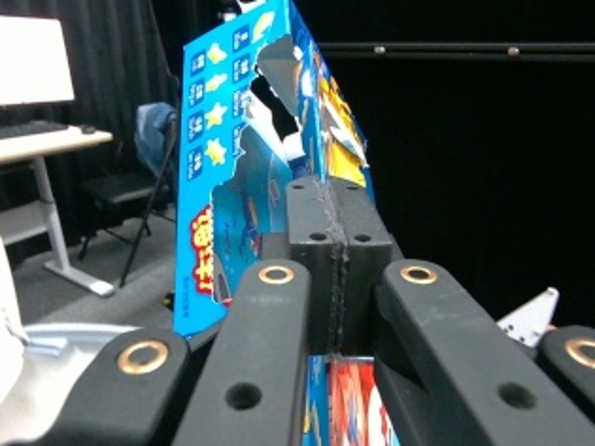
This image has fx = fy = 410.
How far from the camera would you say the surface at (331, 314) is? Approximately 9.1 centimetres.
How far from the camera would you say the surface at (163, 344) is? Approximately 6.2 centimetres.
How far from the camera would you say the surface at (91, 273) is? Approximately 206.6 centimetres.
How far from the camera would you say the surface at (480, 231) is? Approximately 112.7 centimetres.
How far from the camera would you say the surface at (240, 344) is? Approximately 6.0 centimetres.
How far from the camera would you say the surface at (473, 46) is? Approximately 101.2 centimetres.
